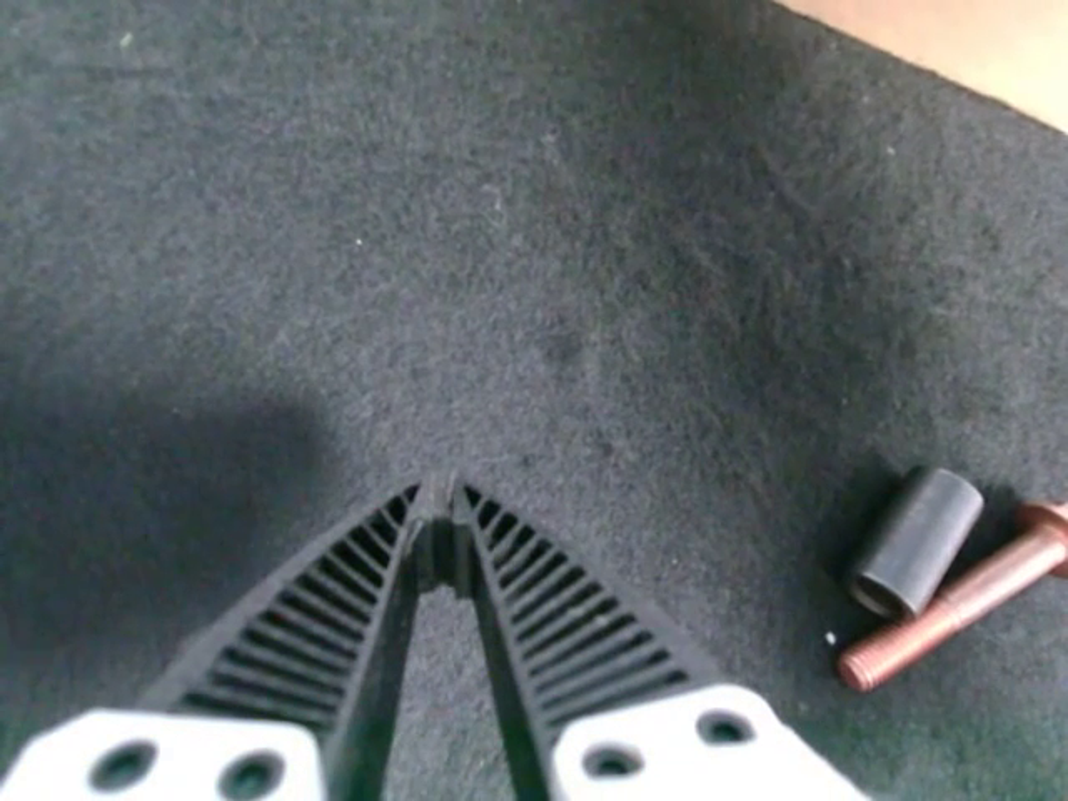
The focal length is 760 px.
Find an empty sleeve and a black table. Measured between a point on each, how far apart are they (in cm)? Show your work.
Empty sleeve: at (913, 544), depth ≈ 16.2 cm
Black table: at (334, 201), depth ≈ 15.7 cm
Difference across the image ≈ 14.1 cm
Depth difference = 16.2 - 15.7 = 0.5 cm
Distance = sqrt(difference across the image^2 + depth difference^2) = sqrt(14.1^2 + 0.5^2) = 14.1 cm
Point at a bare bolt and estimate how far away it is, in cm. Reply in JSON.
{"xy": [952, 598], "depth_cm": 16.8}
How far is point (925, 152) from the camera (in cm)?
20.0
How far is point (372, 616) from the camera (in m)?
0.10
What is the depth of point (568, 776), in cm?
7.2
